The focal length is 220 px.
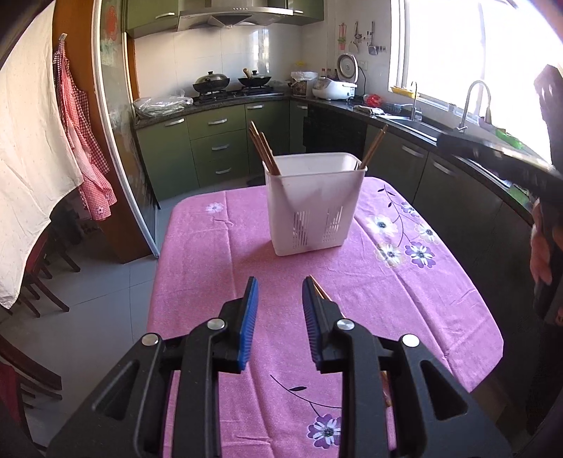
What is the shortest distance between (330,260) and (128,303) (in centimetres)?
125.6

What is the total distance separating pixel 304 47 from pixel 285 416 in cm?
269.8

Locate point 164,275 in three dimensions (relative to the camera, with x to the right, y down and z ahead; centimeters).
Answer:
(-20.4, 7.9, 33.9)

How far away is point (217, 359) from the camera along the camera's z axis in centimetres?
6.6

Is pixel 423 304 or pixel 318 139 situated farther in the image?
pixel 318 139

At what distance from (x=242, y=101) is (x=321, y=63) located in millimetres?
967

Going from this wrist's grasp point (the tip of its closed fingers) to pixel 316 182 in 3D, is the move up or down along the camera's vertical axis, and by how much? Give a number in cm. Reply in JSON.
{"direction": "up", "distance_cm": 9.9}

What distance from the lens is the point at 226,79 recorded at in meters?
1.448

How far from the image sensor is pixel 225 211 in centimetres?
47.5

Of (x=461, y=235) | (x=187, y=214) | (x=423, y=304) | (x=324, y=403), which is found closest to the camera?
(x=324, y=403)

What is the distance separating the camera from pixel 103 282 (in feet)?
3.644

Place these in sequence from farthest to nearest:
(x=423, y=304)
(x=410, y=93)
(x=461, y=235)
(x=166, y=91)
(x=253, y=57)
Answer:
(x=253, y=57), (x=166, y=91), (x=410, y=93), (x=461, y=235), (x=423, y=304)

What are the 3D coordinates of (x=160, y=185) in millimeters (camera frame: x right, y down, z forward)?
(-995, -385, 1596)

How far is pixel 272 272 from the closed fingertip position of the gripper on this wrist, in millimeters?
221

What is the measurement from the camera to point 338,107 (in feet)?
3.775

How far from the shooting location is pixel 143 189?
1.330 meters

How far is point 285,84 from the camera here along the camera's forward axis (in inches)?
70.21

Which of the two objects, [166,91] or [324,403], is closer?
[324,403]

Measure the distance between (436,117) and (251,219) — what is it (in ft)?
4.778

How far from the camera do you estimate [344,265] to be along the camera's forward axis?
355 millimetres

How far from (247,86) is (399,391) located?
6.907 ft

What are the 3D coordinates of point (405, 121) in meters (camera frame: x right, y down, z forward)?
(0.785, -0.685, 1.055)

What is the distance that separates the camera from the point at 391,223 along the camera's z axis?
0.435m

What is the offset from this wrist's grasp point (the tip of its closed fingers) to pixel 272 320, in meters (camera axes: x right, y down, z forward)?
(-0.010, 0.090, 0.155)

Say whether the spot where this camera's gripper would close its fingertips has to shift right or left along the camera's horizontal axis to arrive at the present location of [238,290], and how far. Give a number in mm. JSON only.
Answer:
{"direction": "left", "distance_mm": 63}

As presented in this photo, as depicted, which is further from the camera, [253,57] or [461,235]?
[253,57]

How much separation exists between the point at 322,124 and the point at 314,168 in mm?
1228
